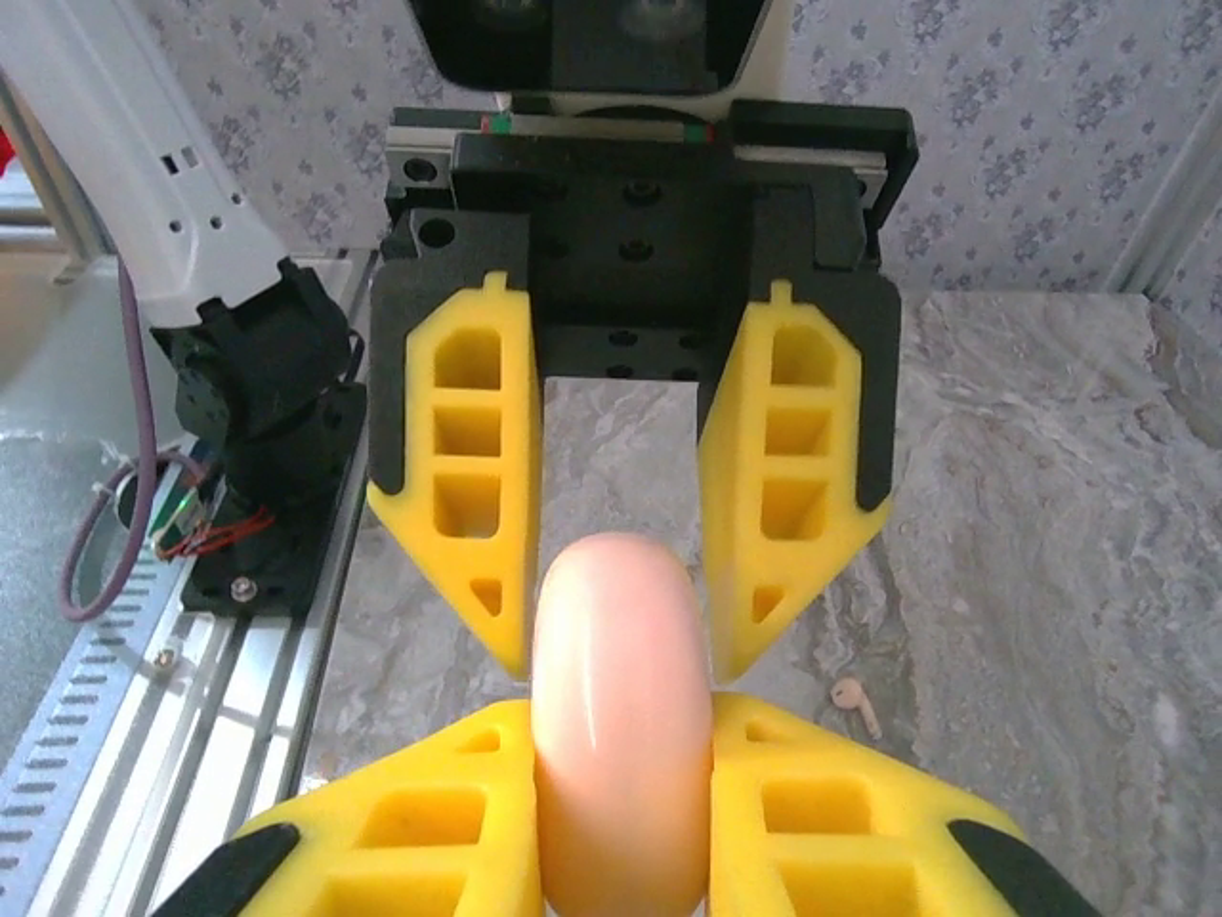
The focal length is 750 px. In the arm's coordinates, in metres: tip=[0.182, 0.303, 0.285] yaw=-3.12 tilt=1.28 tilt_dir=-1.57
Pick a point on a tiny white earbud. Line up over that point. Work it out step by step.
Tiny white earbud: pixel (854, 705)
Spot straight below the gripper: (621, 741)
Error right in the picture ~ 0.145 m
Error up in the picture ~ 0.158 m
Picture right, in the arm's axes = (cos(yaw), sin(yaw)) = (cos(-3.12), sin(-3.12)) = (-1.000, -0.022)
Picture up, in the arm's axes = (-sin(yaw), cos(yaw)) = (0.022, -1.000)
Move = error right * picture right + error up * picture up = 0.145 * (-1.000, -0.022) + 0.158 * (0.022, -1.000) = (-0.142, -0.161) m
New position = tip + move = (0.182, 0.303) + (-0.142, -0.161) = (0.040, 0.142) m
Length of the move = sqrt((-0.142)**2 + (-0.161)**2) = 0.215 m
Lined up to begin with (within 0.02 m)? 0.215 >= 0.02, so no
